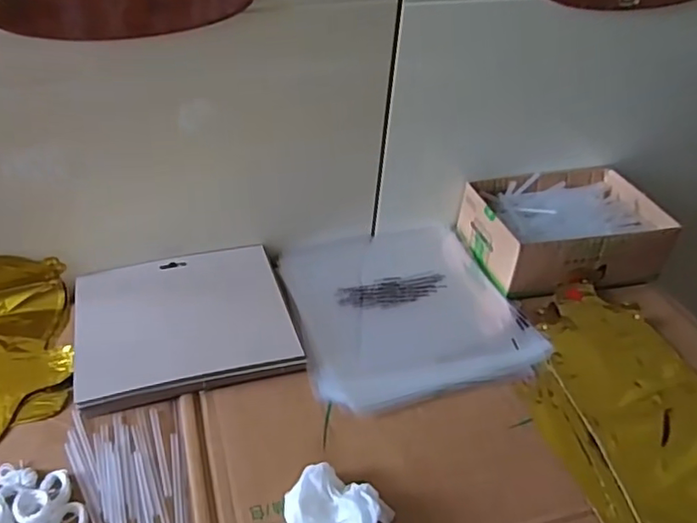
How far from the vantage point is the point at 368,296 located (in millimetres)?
607

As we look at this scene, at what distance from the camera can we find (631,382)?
21.69 inches

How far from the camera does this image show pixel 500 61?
73.3cm

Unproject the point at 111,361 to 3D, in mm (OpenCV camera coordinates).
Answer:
(-205, 87, 497)

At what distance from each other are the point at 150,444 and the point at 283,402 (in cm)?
11.2

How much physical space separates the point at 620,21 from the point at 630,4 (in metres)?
0.109

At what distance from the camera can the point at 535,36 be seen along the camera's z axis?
0.717m

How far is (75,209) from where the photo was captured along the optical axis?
2.206 feet

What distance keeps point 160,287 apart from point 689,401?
1.622ft

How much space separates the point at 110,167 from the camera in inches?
26.72

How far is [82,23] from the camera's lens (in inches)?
17.55

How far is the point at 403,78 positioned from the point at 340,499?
50.8 centimetres

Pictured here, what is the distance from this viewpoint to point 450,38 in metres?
0.712

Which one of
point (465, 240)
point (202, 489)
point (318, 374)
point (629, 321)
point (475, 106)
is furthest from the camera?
point (475, 106)

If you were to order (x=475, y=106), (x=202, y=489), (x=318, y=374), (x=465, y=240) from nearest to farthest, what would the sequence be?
1. (x=202, y=489)
2. (x=318, y=374)
3. (x=465, y=240)
4. (x=475, y=106)

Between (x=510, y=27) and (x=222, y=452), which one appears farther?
(x=510, y=27)

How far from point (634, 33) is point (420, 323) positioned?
0.425 metres

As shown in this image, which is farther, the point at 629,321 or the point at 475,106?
the point at 475,106

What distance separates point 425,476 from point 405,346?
0.437ft

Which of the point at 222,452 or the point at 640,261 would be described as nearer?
the point at 222,452

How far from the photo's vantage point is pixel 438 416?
50.7 centimetres

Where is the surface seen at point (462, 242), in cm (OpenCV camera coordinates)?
(13.1, -2.2, 69.2)

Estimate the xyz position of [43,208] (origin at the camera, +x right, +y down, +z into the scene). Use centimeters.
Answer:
(-35.0, -6.1, 65.3)
